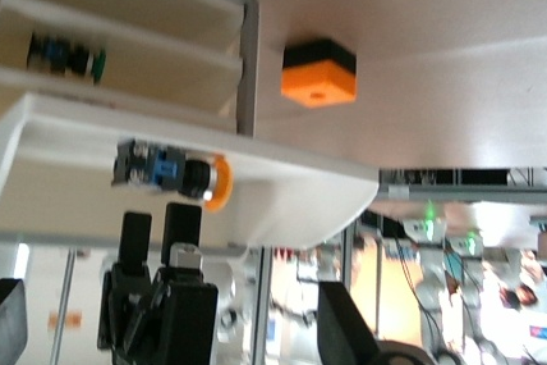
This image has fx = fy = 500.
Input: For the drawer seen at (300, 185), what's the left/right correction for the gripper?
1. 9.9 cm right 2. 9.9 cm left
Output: 1
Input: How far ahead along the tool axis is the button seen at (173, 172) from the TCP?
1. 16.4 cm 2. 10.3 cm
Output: 1
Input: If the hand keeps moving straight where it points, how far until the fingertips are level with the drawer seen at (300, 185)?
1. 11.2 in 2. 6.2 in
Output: 1
